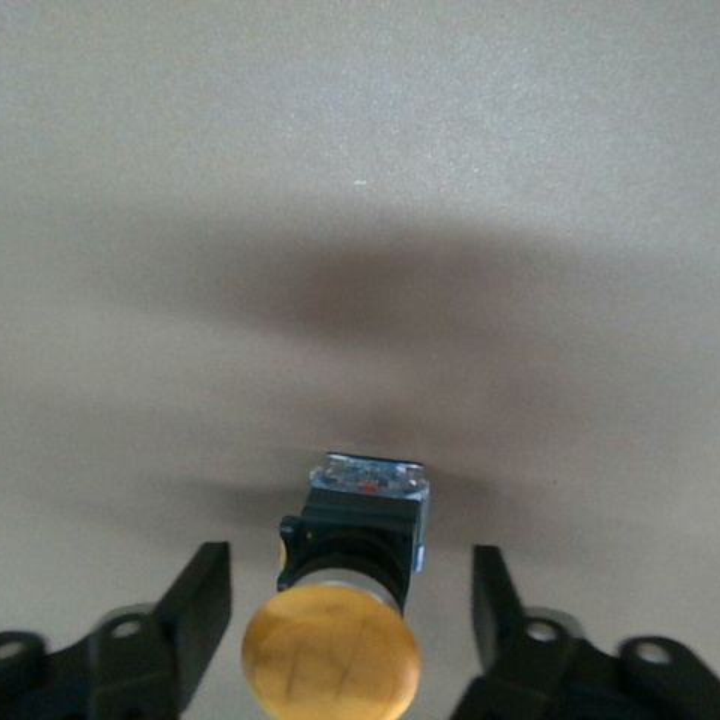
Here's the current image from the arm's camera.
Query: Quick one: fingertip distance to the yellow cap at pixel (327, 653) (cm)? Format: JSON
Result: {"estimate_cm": 4.6}
